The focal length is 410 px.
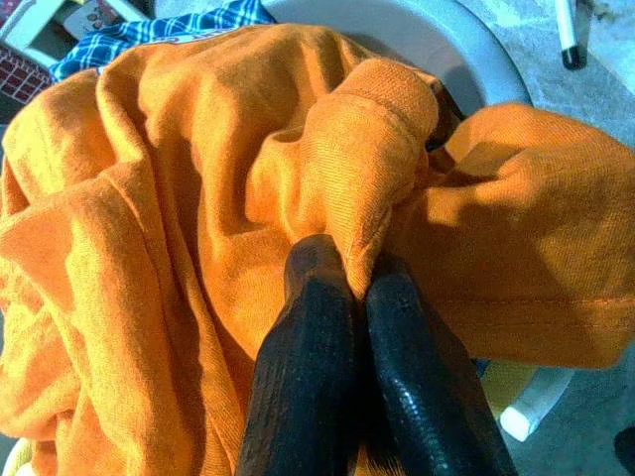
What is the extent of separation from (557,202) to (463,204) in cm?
2.0

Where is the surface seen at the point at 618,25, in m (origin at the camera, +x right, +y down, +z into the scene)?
(0.529, -0.374, 0.706)

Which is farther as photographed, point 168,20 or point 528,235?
point 168,20

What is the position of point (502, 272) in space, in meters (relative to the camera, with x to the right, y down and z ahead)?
(0.045, 0.009, 0.099)

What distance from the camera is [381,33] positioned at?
0.768 feet

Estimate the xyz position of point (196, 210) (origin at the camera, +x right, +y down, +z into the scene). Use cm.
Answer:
(-3.7, -0.8, 12.2)

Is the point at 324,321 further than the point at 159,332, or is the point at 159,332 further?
the point at 159,332

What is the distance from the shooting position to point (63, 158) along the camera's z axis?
0.464 feet

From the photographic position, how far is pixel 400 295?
6.7cm

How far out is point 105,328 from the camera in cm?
9.7

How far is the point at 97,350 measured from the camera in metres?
0.099

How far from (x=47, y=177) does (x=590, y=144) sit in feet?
0.596

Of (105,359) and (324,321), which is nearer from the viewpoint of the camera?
(324,321)

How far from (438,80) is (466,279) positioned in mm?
131

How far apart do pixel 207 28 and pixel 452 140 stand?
0.208 metres

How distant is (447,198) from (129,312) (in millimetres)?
84

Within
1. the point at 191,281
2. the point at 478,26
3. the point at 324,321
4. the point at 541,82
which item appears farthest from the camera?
the point at 541,82

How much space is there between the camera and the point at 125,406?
9.5 cm

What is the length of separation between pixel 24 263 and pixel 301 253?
0.280ft

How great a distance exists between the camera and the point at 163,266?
0.111 meters

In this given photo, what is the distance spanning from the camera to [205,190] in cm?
12.1

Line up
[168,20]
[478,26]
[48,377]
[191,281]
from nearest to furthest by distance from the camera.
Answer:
[191,281]
[48,377]
[478,26]
[168,20]

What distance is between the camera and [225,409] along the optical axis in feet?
0.339
